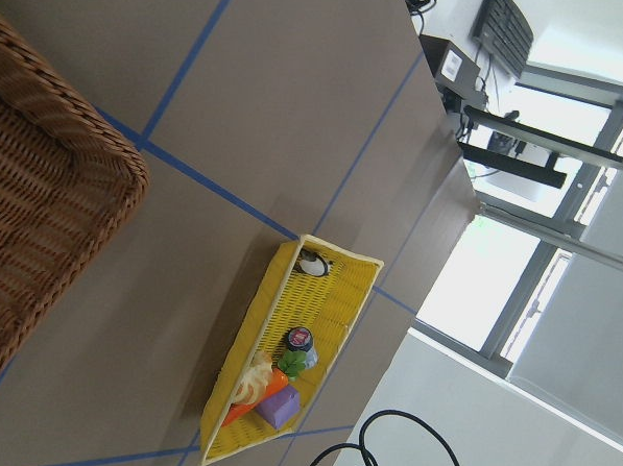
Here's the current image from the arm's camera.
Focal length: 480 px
Question: Which one's nearer, the surface at <22, 309> or the surface at <560, 328>?
Answer: surface at <22, 309>

Question: dist the surface at <497, 216> to the surface at <22, 309>, in millimetres? Digits only.
Answer: 1369

Question: is the camera less than 500 millimetres away from the surface at <258, 201>
Answer: no

Question: Tell me the distance from the viewpoint to the surface at <457, 8>. Report lengths in millimetres. Digits only.
Answer: 1087

Question: Check: the surface at <497, 216> nearer than 600 millimetres to camera?
Answer: no

Question: Identify the one closer to the camera: the surface at <442, 392> or the surface at <94, 423>.
Answer: surface at <94, 423>

Question: How distant is the surface at <442, 392> from the surface at <457, 8>, in millimetres? Digits only.
Answer: 2035

